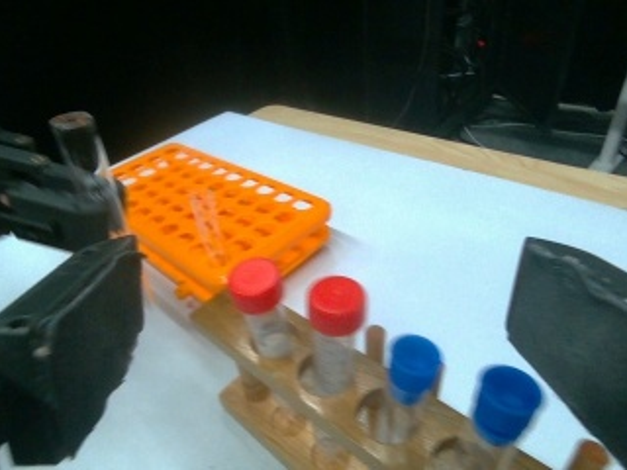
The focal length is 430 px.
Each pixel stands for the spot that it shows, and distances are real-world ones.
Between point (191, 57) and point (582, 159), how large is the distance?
1474 millimetres

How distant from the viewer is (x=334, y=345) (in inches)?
5.98

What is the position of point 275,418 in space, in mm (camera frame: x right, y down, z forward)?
(-22, 103, 238)

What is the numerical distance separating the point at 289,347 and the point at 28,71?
1073mm

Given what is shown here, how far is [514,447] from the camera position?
0.427 feet

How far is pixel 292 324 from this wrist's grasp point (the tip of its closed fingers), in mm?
94

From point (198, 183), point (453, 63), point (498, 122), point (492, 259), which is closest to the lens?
point (492, 259)

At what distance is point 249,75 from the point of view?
1596 mm

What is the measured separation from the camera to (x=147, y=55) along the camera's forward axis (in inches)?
47.08

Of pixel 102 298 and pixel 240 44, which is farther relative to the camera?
pixel 240 44

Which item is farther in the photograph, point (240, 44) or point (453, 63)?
point (453, 63)

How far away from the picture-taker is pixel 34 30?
3.014 feet

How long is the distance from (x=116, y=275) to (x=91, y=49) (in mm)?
1209

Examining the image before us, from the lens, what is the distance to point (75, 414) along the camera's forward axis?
6.3cm

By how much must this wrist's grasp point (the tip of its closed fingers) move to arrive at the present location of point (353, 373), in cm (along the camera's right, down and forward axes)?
(1.5, 4.9, 5.8)

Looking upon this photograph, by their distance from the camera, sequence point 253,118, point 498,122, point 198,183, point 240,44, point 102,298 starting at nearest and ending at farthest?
point 102,298 < point 198,183 < point 253,118 < point 240,44 < point 498,122

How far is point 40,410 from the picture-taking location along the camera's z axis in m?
0.058

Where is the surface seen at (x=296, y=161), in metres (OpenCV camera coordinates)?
(-0.021, -0.090, 0.521)

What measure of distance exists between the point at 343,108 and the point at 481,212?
1.424 metres

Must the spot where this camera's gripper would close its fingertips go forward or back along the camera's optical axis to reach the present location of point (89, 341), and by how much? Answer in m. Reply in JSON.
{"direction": "back", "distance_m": 0.047}

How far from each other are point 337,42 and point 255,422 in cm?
158.4

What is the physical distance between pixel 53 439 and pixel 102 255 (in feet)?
0.100

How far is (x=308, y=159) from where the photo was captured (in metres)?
0.524

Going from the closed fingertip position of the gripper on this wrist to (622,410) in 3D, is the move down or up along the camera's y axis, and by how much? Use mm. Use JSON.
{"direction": "down", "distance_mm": 20}

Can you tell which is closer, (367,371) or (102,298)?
(102,298)

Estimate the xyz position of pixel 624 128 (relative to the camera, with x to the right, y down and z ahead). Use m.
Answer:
(1.032, -0.357, 1.493)

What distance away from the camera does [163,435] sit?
249mm
